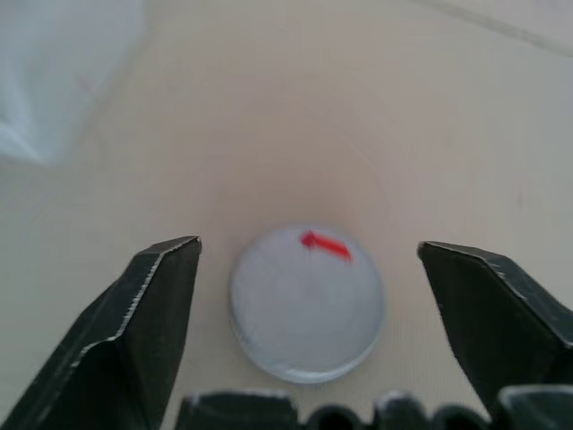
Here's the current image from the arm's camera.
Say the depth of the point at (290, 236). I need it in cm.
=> Approx. 12.8 centimeters
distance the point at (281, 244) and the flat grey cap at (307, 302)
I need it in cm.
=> Approx. 2.3 centimeters
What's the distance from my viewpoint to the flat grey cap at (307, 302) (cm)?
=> Approx. 11.5 centimeters
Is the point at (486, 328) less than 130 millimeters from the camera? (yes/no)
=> Yes
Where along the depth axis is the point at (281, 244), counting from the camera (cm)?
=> Approx. 12.6 centimeters
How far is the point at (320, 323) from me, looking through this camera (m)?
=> Approx. 0.112 meters
